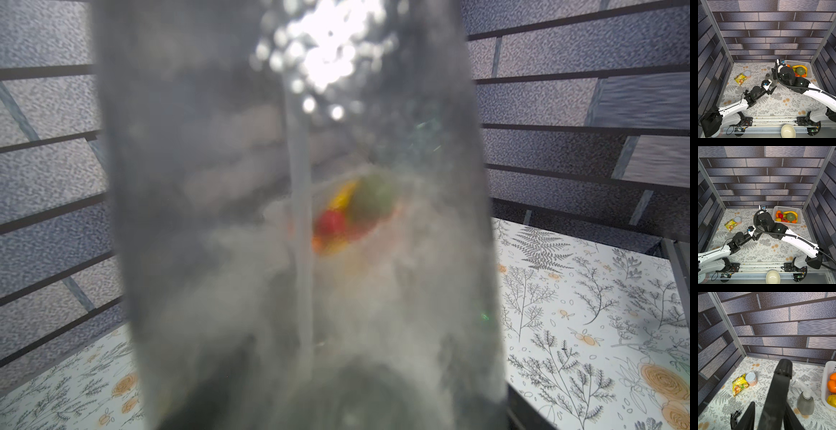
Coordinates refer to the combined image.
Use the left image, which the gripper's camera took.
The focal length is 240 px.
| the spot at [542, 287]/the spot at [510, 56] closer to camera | The spot at [542, 287] |
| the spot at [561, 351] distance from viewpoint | 317 millimeters |
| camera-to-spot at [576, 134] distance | 489 millimeters |
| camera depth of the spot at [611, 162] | 473 millimeters |
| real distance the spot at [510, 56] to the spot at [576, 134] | 200 millimeters |
